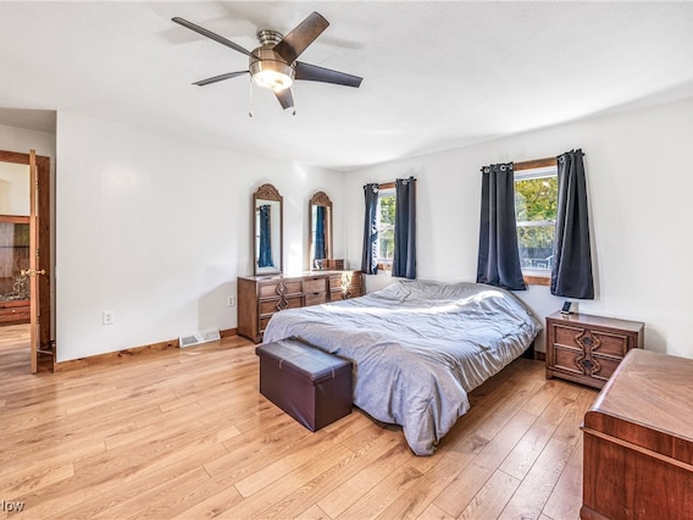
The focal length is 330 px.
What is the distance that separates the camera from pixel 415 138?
368 cm

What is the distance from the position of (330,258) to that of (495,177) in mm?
2746

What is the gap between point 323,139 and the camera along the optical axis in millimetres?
3752

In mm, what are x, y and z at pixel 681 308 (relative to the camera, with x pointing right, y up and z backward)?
(2747, -396, -2692)

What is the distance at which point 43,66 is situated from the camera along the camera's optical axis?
7.26ft

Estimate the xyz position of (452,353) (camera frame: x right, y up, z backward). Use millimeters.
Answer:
(705, -623, -2191)

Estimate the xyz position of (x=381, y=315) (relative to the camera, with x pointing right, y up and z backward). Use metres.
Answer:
(0.33, -0.53, -3.12)

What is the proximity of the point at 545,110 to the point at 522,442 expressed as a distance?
2667 mm

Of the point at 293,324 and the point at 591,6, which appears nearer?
the point at 591,6

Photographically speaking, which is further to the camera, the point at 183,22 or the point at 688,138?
the point at 688,138

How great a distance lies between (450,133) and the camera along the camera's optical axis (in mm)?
3510

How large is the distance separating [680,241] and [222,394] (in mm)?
3923

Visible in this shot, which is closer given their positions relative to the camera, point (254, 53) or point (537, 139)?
point (254, 53)

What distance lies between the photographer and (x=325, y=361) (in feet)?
7.46

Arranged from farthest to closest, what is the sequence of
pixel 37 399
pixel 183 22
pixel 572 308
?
pixel 572 308
pixel 37 399
pixel 183 22

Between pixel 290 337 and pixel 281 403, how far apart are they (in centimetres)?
57

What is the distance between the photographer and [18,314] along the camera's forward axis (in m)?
4.84

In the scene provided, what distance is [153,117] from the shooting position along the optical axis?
3.15m

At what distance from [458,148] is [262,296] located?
3008mm

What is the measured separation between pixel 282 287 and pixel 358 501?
2.87 m

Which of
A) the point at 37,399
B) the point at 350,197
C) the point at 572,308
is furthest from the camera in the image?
the point at 350,197

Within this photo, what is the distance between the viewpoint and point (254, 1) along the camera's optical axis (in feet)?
5.27

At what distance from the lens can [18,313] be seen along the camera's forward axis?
484 cm
